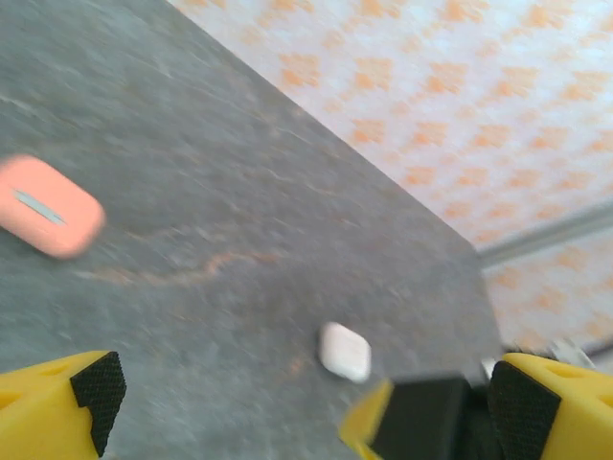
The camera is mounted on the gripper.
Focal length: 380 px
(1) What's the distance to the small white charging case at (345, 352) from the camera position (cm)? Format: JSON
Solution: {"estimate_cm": 34.6}
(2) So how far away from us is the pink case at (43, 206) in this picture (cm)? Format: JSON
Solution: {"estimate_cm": 20.8}
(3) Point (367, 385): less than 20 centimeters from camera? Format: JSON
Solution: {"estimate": false}
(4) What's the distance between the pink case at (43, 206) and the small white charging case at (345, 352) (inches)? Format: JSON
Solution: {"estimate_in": 10.3}
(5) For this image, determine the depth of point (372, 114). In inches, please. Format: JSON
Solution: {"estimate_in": 20.9}
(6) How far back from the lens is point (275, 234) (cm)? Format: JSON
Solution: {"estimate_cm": 37.1}
